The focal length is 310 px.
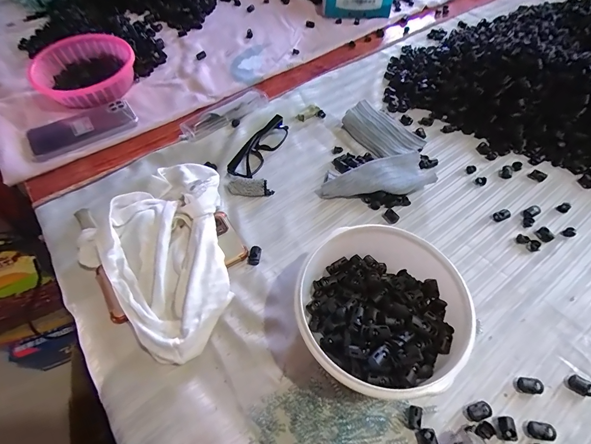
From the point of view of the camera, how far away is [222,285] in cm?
35.0

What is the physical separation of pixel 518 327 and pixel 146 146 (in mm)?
610

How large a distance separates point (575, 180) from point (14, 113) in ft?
3.240

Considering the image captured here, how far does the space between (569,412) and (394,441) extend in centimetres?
17.7

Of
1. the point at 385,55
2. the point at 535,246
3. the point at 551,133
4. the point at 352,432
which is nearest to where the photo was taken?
the point at 352,432

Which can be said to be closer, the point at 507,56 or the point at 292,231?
the point at 292,231

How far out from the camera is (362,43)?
0.714m

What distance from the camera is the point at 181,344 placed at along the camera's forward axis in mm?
315

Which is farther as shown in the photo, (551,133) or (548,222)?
(551,133)

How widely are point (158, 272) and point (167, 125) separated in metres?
0.332

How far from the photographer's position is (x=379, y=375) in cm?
28.4

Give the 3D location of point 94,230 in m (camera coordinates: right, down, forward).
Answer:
(-0.258, 0.010, 0.401)

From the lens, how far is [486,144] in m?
0.507

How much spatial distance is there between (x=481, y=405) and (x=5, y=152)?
2.370 ft

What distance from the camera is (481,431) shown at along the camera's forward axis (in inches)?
11.64

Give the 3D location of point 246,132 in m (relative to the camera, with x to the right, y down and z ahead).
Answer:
(-0.081, -0.148, 0.517)

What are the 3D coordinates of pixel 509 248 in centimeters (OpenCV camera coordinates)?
(27.8, 3.4, 40.6)

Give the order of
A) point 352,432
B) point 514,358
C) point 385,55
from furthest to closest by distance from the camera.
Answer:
point 385,55 > point 514,358 > point 352,432

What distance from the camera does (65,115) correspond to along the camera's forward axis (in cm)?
60.0

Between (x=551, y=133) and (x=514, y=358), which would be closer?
(x=514, y=358)

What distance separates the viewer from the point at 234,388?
322 millimetres

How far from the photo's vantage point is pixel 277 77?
65.5cm

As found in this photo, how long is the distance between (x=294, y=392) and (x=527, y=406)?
231 millimetres
